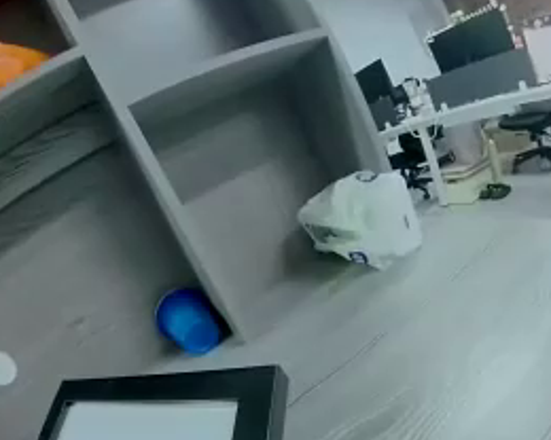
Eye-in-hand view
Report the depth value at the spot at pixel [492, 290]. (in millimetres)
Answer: Estimated at 241 millimeters.
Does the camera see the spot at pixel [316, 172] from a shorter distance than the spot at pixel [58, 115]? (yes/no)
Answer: no
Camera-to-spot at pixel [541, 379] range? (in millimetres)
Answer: 140 millimeters, roughly.
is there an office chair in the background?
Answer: Yes, by the desks.
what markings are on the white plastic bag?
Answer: It has small dark blue round logos printed on it.
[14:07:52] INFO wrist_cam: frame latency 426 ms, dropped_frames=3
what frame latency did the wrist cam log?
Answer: The logged frame latency was 426 ms.
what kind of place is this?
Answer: It looks like an office, with desks, monitors and chairs behind a grey shelf unit.
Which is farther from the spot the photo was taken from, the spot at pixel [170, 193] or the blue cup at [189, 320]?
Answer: The blue cup at [189, 320] is further.
